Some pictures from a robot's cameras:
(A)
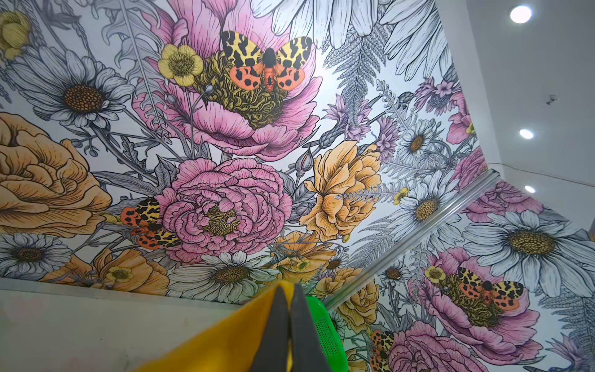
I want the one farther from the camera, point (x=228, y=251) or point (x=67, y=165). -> point (x=228, y=251)
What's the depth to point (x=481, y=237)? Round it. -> ~73cm
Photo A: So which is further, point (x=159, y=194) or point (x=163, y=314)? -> point (x=163, y=314)
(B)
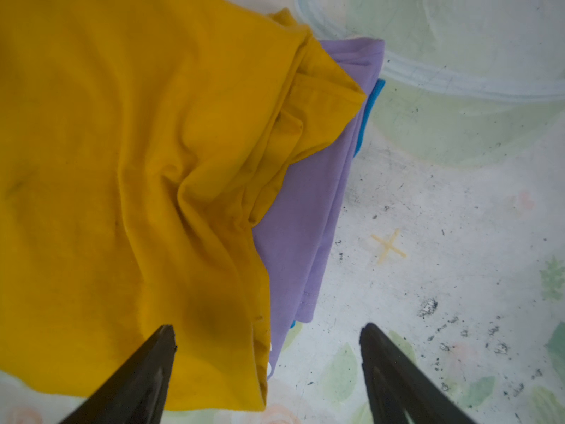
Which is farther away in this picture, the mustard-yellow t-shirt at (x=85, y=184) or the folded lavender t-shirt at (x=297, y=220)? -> the folded lavender t-shirt
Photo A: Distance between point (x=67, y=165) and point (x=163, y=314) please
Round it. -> ~43cm
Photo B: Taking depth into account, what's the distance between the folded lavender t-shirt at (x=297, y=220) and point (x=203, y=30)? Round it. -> ~11cm
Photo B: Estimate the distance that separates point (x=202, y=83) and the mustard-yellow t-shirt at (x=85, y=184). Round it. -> ~7cm
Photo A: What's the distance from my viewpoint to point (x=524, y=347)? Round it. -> ~58cm
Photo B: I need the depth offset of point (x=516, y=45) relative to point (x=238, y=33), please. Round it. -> ~8cm
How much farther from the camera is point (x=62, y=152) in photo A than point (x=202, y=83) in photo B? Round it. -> 23cm
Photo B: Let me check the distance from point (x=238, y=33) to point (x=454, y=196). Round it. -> ~20cm
